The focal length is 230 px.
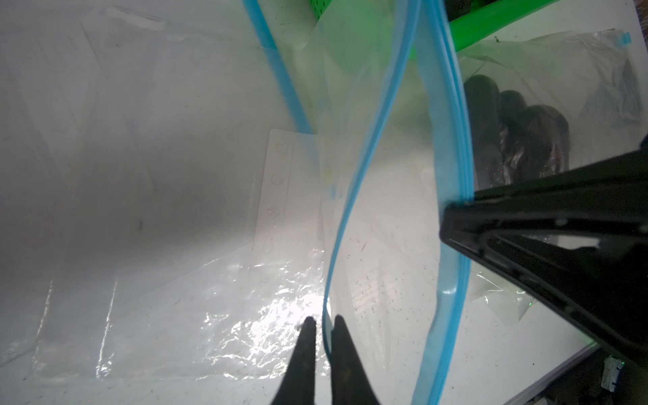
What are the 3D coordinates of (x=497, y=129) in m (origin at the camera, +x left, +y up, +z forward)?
(-0.148, 0.054, 0.192)

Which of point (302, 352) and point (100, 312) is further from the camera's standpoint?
point (100, 312)

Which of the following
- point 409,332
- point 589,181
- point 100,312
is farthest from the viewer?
point 409,332

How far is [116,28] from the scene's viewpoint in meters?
0.181

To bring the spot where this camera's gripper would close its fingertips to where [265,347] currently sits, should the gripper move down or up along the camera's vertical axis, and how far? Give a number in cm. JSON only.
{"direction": "down", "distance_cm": 7.0}

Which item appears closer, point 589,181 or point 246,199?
point 589,181

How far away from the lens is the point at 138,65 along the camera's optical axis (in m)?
0.183

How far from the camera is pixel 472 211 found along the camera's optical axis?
0.263ft

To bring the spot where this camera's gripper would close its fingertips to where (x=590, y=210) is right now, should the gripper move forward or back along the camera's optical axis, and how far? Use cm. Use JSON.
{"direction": "back", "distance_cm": 3.1}

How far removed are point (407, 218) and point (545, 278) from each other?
14.9 cm

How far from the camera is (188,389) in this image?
0.591 ft

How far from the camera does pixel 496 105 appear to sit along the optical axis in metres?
0.200

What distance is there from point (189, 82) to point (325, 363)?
258mm

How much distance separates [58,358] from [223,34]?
0.265m

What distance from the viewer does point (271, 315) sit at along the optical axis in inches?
7.74

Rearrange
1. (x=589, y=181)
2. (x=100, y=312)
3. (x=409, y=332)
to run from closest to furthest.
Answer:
(x=589, y=181), (x=100, y=312), (x=409, y=332)

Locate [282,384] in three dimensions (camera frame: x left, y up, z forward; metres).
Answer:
(0.011, -0.049, 0.063)

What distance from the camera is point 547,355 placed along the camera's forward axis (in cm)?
26.2

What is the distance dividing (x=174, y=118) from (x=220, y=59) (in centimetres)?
6.1

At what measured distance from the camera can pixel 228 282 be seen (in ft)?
0.623

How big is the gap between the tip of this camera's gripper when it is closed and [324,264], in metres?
0.114

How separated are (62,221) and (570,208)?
0.283 metres

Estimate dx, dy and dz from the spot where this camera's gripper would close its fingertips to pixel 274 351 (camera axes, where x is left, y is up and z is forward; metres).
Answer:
(0.042, -0.074, 0.101)

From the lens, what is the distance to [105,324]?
17.0 cm

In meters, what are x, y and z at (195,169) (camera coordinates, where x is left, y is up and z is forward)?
(0.105, 0.022, 0.188)

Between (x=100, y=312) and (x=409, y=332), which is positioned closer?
(x=100, y=312)

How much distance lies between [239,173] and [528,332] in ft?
1.153
